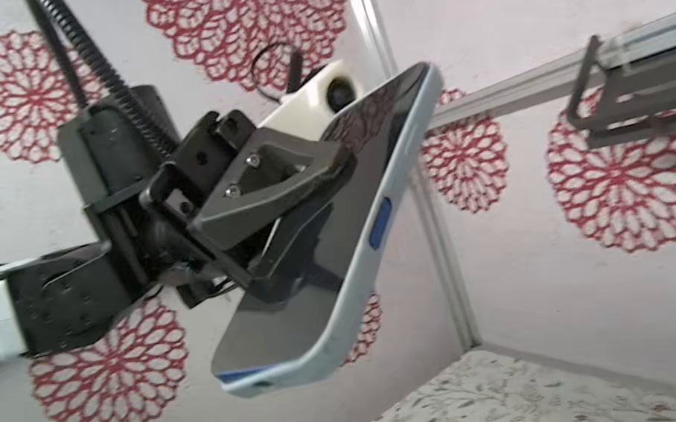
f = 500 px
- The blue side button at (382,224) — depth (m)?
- around 0.166 m
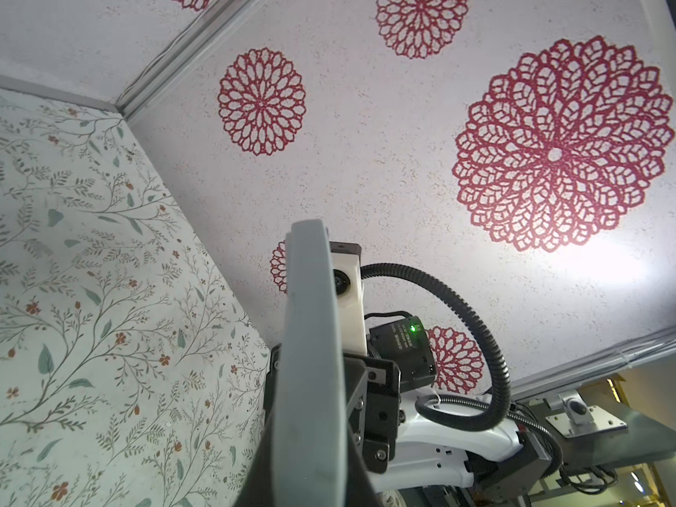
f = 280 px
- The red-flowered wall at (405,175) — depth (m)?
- around 0.655 m
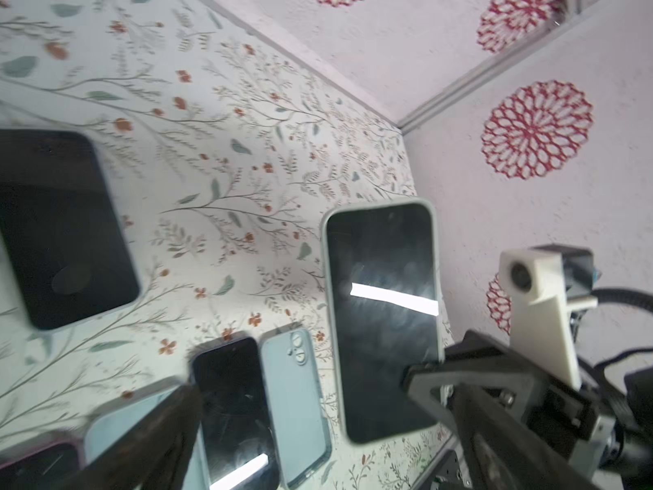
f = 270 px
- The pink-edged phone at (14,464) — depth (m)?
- around 0.175 m
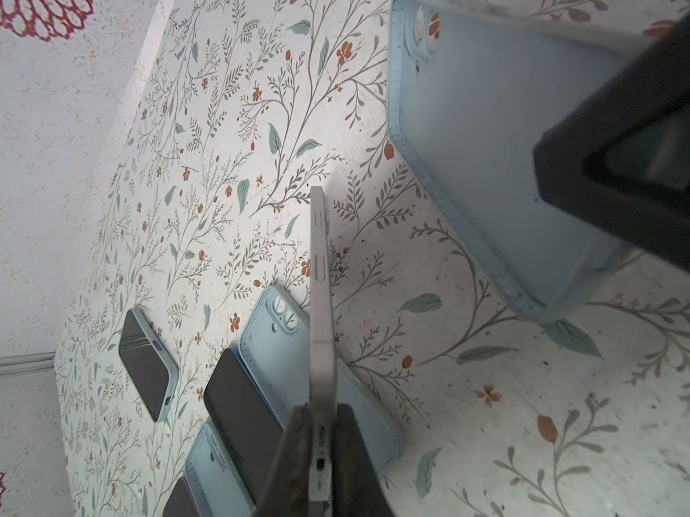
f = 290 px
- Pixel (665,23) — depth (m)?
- around 0.137 m
